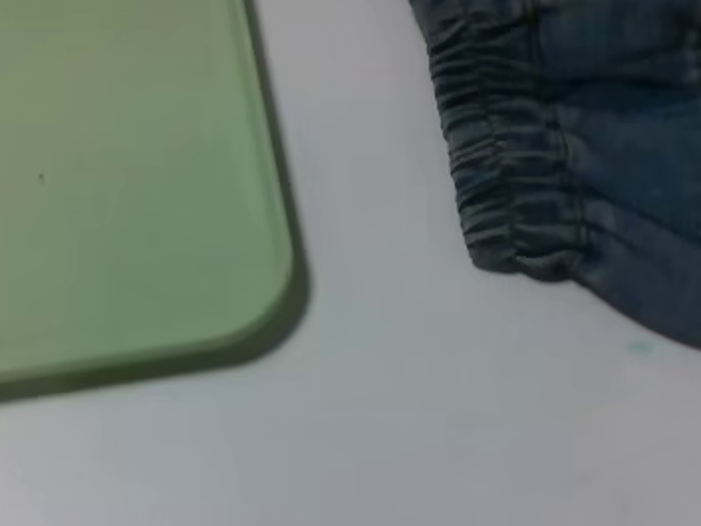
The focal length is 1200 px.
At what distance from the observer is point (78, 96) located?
0.461 meters

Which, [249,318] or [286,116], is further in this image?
[286,116]

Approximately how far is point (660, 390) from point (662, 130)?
0.098 m

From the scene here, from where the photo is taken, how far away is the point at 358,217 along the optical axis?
437mm

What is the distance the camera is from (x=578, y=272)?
416mm

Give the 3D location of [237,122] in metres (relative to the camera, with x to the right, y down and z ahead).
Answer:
(-0.042, -0.053, 0.456)

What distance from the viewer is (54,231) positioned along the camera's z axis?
16.88 inches

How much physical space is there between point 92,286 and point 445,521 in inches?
5.72

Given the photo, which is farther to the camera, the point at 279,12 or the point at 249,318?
the point at 279,12

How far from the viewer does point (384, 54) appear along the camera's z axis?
1.569ft

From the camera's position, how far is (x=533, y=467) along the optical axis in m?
0.387

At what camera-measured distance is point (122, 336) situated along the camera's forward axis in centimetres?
40.6

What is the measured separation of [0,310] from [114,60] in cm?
11.5

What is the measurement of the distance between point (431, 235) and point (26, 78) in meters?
0.167

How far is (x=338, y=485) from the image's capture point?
38.2 cm

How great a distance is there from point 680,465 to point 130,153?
0.729 feet

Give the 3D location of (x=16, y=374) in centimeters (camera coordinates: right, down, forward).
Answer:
(-10.9, 3.6, 39.3)

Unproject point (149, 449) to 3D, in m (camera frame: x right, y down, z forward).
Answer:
(-0.065, 0.060, 0.388)

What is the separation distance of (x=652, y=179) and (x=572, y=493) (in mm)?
118

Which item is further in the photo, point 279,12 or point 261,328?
point 279,12

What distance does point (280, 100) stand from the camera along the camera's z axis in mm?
466
